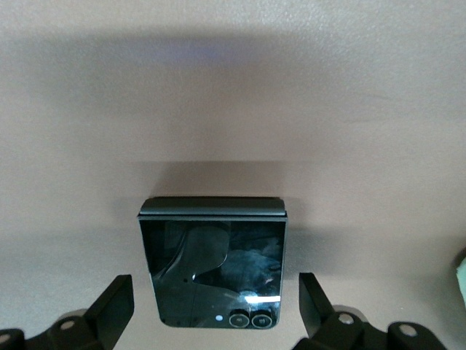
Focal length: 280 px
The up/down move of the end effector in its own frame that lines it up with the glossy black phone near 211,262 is 1.6cm up.
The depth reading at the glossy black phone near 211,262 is 14.7cm.
